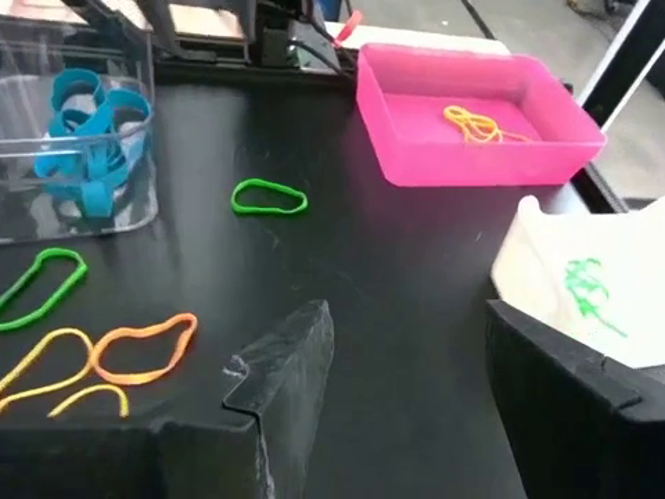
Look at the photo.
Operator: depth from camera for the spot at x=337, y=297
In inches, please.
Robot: Roughly 14.7 in
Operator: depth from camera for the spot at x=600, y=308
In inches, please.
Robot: Roughly 15.4 in
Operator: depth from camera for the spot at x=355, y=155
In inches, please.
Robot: Roughly 19.4 in
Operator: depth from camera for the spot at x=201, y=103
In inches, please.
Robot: Roughly 20.1 in
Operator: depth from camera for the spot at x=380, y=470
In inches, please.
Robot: Roughly 11.5 in
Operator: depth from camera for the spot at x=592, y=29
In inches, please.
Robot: Roughly 126.0 in
